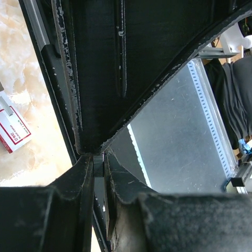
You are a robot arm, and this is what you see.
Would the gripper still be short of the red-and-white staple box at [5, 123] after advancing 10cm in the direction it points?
no
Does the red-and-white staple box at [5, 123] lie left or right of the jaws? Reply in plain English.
Measured against the claw, the red-and-white staple box at [5, 123] lies left.
